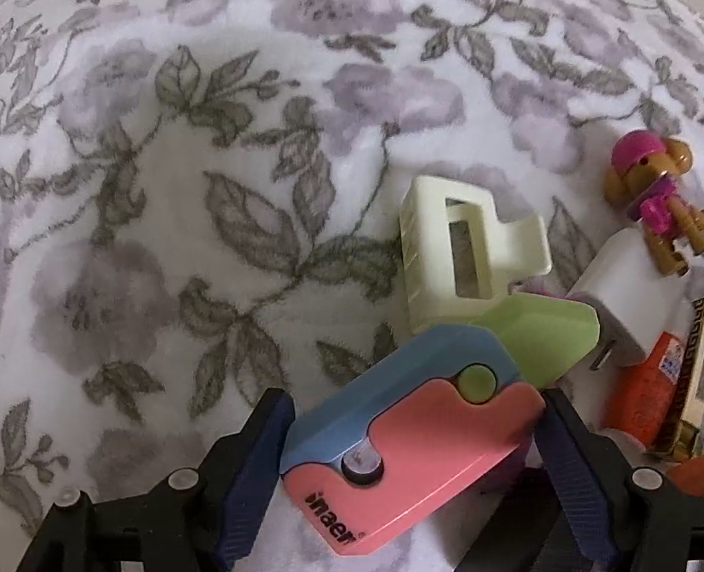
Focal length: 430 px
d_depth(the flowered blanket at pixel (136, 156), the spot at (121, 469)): 37 millimetres
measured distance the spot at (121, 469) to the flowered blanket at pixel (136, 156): 134 millimetres
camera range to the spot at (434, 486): 100 millimetres
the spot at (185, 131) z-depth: 178 millimetres
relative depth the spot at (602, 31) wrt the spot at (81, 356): 74 millimetres
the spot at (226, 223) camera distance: 166 millimetres
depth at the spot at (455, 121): 187 millimetres
